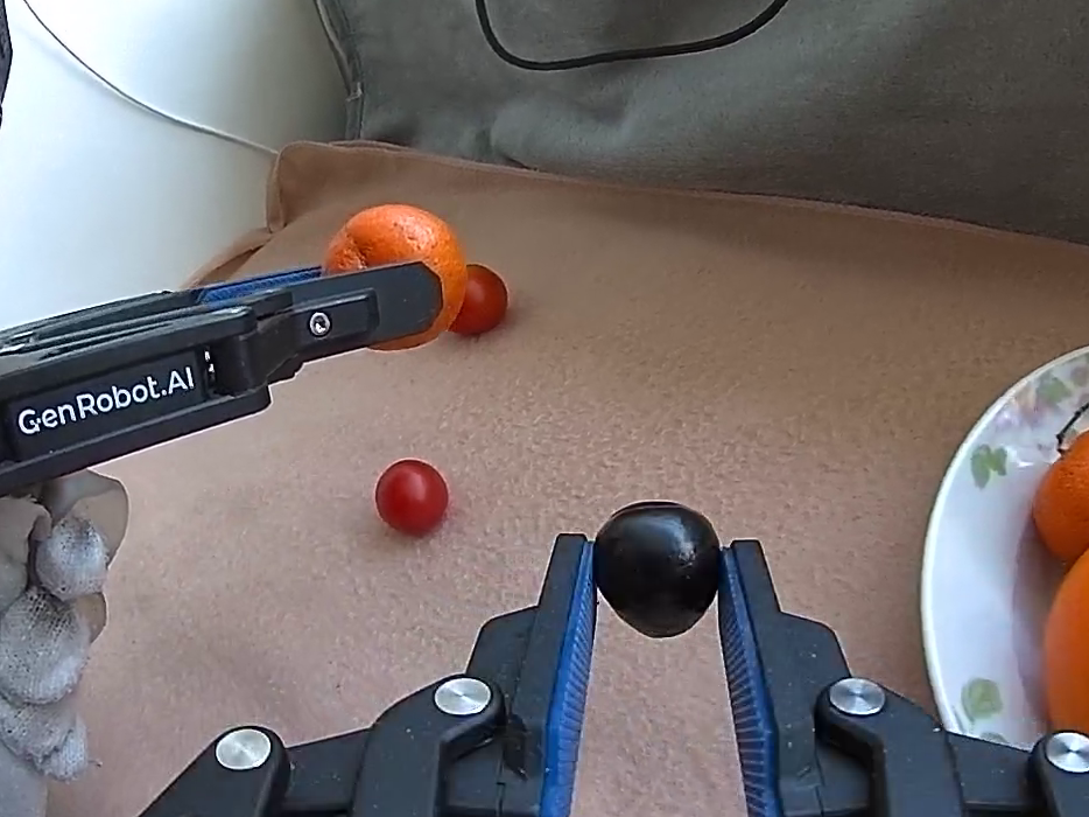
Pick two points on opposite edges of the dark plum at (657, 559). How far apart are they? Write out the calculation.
Real span ≈ 2.4 cm
Edges: (657, 502), (657, 639)
Span in pixels = 639 − 502 = 137 px
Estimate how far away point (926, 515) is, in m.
0.198
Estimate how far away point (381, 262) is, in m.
0.180
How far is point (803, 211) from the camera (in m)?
0.305
